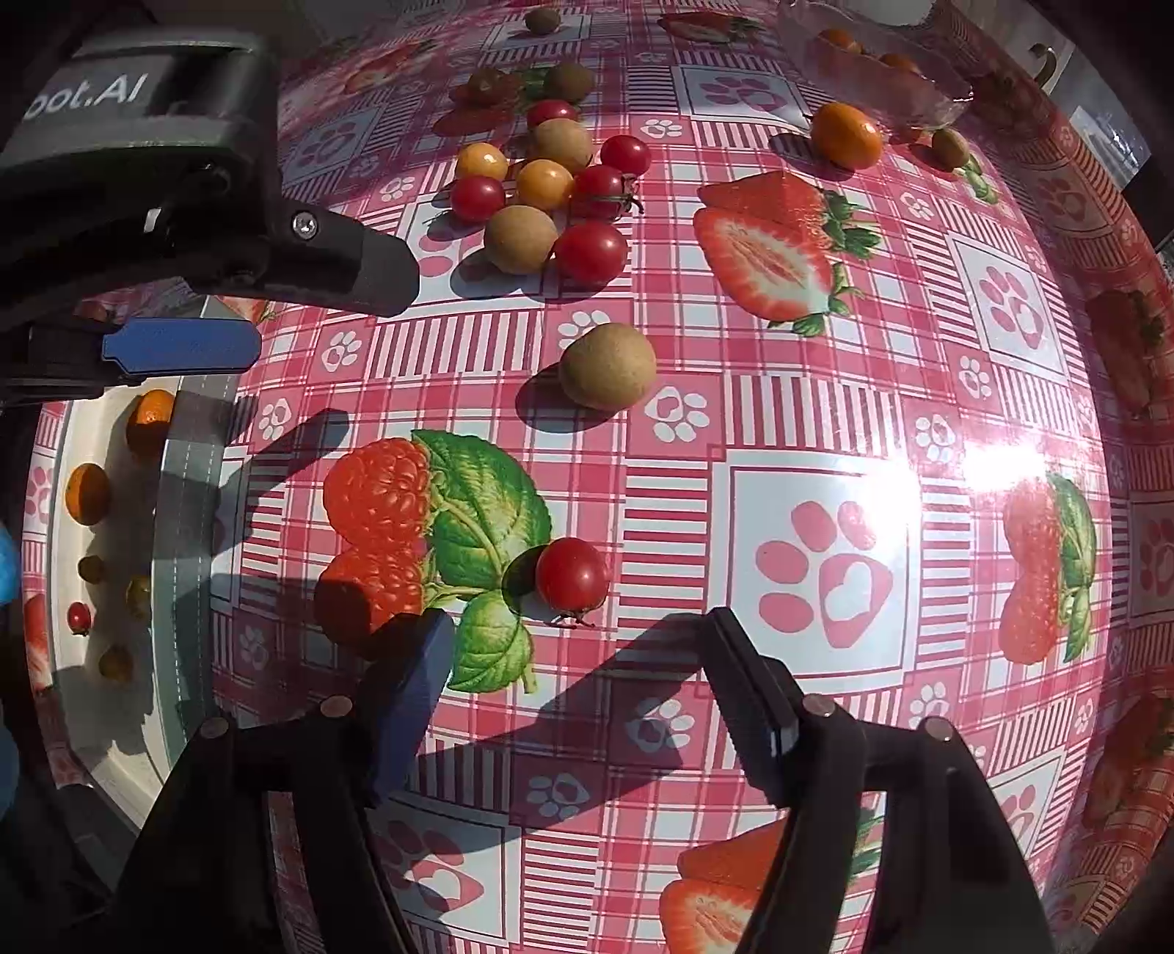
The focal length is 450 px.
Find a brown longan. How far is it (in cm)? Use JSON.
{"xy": [608, 366], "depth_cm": 11.8}
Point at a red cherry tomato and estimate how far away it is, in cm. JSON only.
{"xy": [573, 573], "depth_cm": 11.8}
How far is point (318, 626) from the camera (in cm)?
14.2
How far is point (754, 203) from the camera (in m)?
0.145
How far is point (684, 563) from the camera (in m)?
0.130
